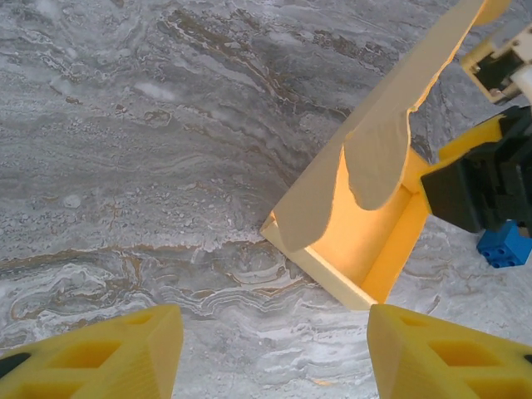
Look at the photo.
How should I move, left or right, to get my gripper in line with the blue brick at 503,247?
Right, as far as I can tell.
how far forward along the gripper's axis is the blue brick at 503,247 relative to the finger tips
Approximately 0.210 meters.
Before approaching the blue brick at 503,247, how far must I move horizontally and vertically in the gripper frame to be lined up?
It's 0.234 meters right and 0.113 meters down in the gripper's frame.
